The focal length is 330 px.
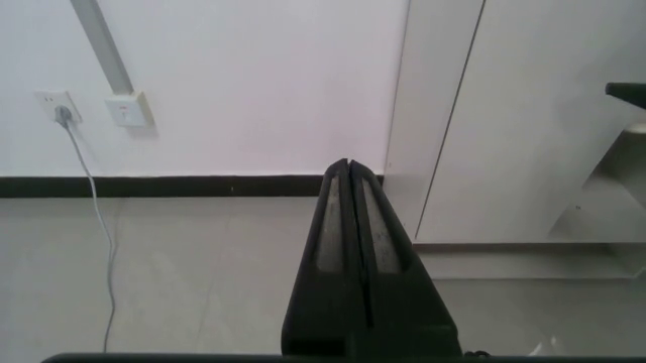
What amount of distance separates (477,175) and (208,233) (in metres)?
0.488

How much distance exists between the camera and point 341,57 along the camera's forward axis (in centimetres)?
52.3

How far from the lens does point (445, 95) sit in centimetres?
34.5

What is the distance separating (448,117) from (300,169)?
1.187 ft

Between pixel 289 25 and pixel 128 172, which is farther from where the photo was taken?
pixel 128 172

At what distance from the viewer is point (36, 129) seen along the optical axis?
1.946 feet

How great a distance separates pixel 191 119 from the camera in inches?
23.04

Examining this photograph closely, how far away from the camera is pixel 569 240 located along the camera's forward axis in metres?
0.513

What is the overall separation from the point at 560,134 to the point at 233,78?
0.469 meters

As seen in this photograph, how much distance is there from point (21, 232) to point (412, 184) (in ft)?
2.446

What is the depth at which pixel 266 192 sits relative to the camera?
0.683m

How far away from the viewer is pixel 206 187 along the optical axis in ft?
2.206

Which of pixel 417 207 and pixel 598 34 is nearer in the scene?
pixel 598 34

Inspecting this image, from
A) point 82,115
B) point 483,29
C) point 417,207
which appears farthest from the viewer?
point 82,115

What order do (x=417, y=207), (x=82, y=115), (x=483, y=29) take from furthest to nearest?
(x=82, y=115) → (x=417, y=207) → (x=483, y=29)

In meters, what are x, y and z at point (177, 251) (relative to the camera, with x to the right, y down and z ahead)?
(-0.266, 0.122, 0.614)

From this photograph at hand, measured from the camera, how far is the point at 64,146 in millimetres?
615

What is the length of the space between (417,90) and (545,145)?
0.169 metres

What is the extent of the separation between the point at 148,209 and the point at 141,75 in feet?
0.914

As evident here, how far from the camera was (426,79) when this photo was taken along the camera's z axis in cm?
40.6

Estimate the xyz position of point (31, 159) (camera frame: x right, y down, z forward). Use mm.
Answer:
(-559, -52, 633)

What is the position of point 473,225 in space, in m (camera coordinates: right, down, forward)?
(0.225, 0.057, 0.473)

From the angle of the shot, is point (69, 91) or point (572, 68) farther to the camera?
point (69, 91)
